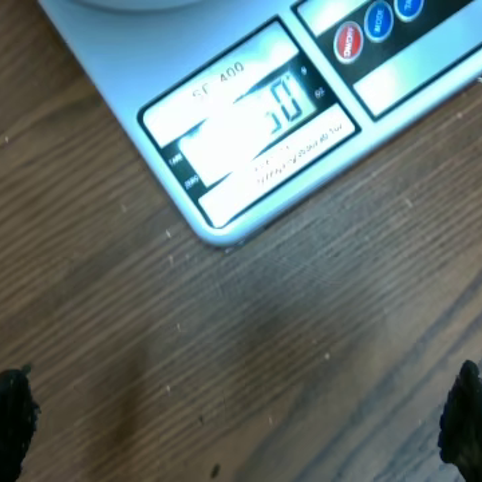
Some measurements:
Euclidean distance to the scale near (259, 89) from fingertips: 116 millimetres
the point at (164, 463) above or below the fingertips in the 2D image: below
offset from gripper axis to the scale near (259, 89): right by 5 millimetres / up by 52 millimetres
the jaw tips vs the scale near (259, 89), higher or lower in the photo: lower
